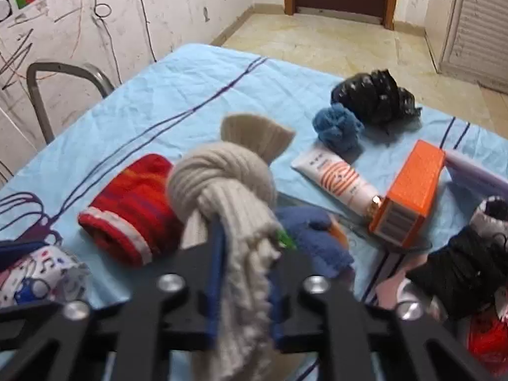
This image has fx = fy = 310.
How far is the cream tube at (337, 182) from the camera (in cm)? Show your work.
Physical size ≈ 2.4 cm
Edge pixels: (328, 195), (350, 166)
Size in pixels = √((350 - 328)² + (195 - 166)²) = 36 px
Depth = focal length × physical size / size in pixels = 310 × 2.4 / 36 = 20.7 cm
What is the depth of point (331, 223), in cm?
14.0
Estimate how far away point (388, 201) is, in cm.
13.4
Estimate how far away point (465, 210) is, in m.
0.171
